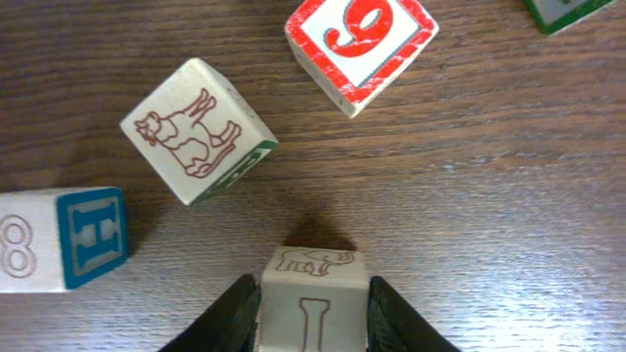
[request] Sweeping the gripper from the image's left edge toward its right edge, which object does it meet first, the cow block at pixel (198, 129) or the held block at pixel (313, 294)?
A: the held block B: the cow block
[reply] B
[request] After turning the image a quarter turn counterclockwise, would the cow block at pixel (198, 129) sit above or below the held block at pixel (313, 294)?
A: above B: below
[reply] B
